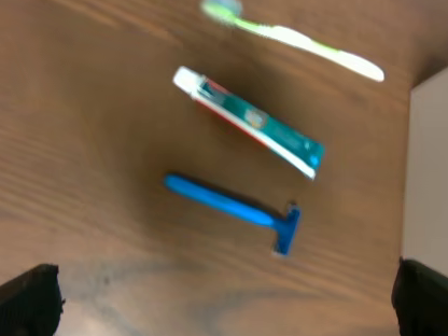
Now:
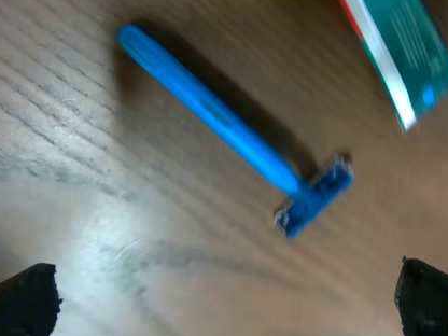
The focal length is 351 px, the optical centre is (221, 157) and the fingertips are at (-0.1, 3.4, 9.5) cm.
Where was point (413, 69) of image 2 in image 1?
[298, 151]
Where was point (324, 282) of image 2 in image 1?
[327, 287]
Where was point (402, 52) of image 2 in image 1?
[289, 146]
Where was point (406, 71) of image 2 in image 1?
[297, 153]
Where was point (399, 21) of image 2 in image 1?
[279, 134]
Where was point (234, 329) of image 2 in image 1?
out of view
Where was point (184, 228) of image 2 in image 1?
[227, 277]
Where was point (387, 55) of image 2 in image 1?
[283, 150]
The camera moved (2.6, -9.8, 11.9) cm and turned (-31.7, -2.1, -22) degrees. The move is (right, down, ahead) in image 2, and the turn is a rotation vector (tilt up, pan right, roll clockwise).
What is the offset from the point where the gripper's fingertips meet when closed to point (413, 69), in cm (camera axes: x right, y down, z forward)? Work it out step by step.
Same point in image 1: (298, 151)
Lens distortion: small
Without the rotation = (298, 151) rotated by (31.7, 2.1, 22) degrees = (362, -22)
Shift in y = -22 - 69 = -91 px
Pixels from centre = -22 - 157 = -179 px
Depth = (focal length * move down - pixels from centre * move ahead) / shift = (351 * (-9.8) - (-179) * 11.9) / (-91) = (-3439.8 - (-2130.1)) / (-91) = -1309.7 / (-91) = 14.4 cm
Right of the camera = (x - centre x) * depth / focal length = (413 - 221) * 14.4 / 351 = 7.9 cm
Down from the camera = (y - centre y) * depth / focal length = (69 - 157) * 14.4 / 351 = -3.6 cm
Offset = (right, down, depth) - fingertips = (7.9, -3.6, 14.4) - (-0.1, 3.4, 9.5) = (8.0, -7.0, 4.9) cm
Between the fingers? no
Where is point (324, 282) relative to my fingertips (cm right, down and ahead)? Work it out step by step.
Same point in image 1: (327, 287)
Lens distortion: small
Without the rotation = (327, 287) rotated by (31.7, 2.1, 22) degrees = (316, 122)
Shift in y = 122 - 282 = -160 px
Pixels from centre = 122 - 157 = -35 px
Depth = (focal length * move down - pixels from centre * move ahead) / shift = (351 * (-9.8) - (-35) * 11.9) / (-160) = (-3439.8 - (-416.5)) / (-160) = -3023.3 / (-160) = 18.9 cm
Right of the camera = (x - centre x) * depth / focal length = (324 - 221) * 18.9 / 351 = 5.5 cm
Down from the camera = (y - centre y) * depth / focal length = (282 - 157) * 18.9 / 351 = 6.7 cm
Offset = (right, down, depth) - fingertips = (5.5, 6.7, 18.9) - (-0.1, 3.4, 9.5) = (5.6, 3.3, 9.4) cm
Between the fingers? no
